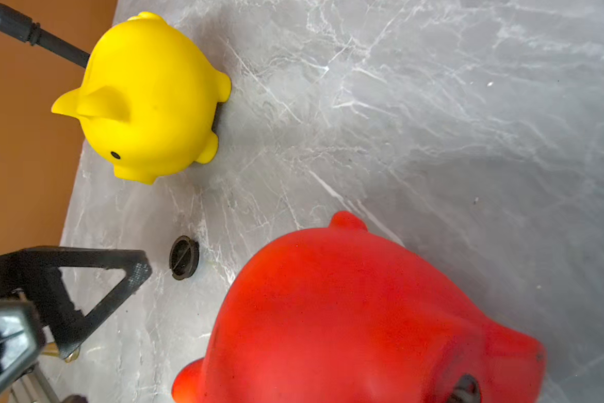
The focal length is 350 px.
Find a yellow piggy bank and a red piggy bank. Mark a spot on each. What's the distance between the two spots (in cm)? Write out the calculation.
Yellow piggy bank: pixel (142, 103), depth ≈ 24.0 cm
Red piggy bank: pixel (348, 338), depth ≈ 9.4 cm
Difference in the image plane ≈ 14.7 cm
Depth difference = 24.0 − 9.4 = 14.6 cm
Distance = √(difference in the image plane² + depth difference²) = √(14.7² + 14.6²) = 20.7 cm
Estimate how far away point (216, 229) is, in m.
0.28
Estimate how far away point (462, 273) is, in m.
0.16
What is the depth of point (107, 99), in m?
0.23
